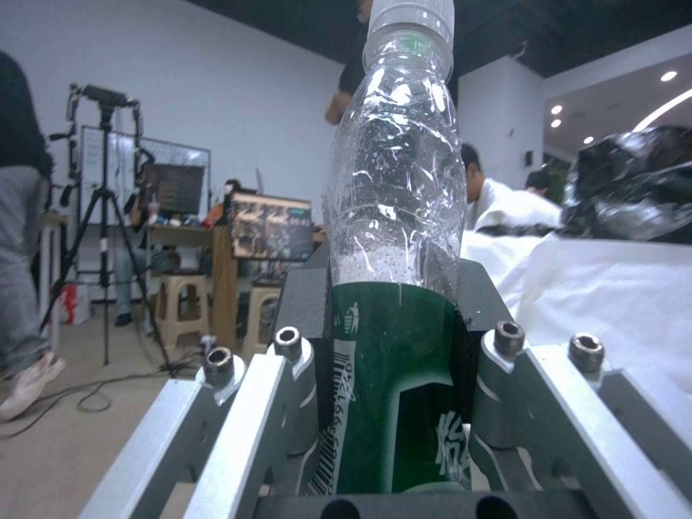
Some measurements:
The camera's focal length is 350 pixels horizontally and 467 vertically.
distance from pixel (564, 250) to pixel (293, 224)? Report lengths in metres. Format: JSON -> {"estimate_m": 1.80}
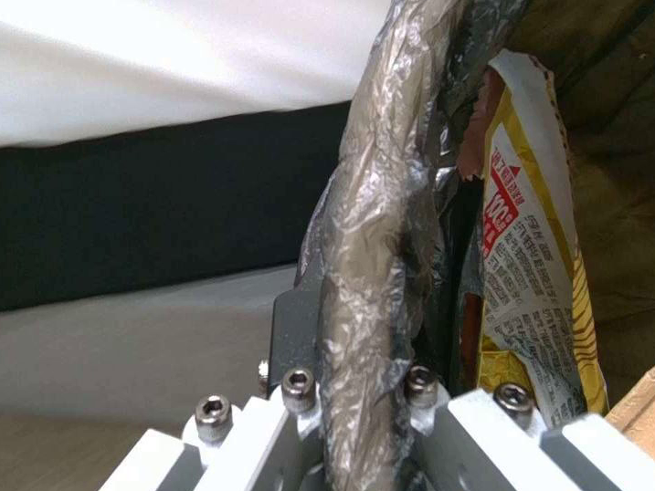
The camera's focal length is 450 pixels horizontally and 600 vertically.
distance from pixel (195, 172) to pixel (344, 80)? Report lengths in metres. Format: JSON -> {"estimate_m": 0.14}
